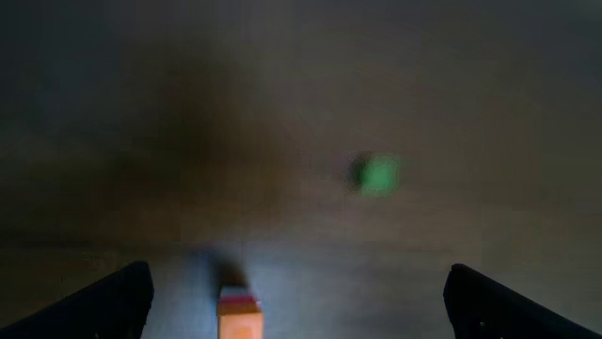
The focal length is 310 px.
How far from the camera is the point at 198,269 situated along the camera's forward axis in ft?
0.792

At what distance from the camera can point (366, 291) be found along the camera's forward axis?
0.278 metres

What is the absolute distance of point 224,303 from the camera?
0.698 feet

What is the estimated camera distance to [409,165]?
0.313 meters

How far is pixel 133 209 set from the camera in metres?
0.235

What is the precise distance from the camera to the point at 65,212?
8.78 inches

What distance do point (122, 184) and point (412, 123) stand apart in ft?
0.915

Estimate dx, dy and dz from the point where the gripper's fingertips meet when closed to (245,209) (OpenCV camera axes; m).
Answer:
(-0.041, -0.003, 0.162)

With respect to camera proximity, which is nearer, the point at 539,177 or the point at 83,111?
the point at 83,111

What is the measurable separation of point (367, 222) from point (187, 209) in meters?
0.162

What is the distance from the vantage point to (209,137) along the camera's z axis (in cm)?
26.1

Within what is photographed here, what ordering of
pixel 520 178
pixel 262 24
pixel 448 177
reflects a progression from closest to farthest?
pixel 262 24, pixel 448 177, pixel 520 178

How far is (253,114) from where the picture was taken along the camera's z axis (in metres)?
0.275

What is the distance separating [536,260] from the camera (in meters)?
0.342

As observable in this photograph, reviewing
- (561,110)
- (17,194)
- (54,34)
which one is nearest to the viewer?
(17,194)

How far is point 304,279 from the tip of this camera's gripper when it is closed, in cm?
17.7

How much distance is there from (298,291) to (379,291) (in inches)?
3.09

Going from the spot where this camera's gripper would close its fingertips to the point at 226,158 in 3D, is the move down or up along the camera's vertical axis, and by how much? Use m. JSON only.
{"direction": "up", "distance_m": 0.046}

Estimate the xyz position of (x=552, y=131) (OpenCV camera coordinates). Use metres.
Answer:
(0.324, -0.049, 0.379)

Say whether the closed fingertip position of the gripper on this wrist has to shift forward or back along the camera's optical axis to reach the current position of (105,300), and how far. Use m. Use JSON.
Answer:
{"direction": "back", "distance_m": 0.018}

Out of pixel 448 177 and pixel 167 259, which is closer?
pixel 167 259

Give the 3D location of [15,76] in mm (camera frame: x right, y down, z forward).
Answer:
(-209, -70, 227)

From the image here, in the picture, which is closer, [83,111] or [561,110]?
[83,111]

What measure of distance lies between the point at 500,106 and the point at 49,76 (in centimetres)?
45.3

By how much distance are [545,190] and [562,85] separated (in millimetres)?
150

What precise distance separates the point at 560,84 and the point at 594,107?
0.063m

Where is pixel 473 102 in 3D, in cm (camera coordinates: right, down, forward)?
(20.7, -7.9, 35.0)
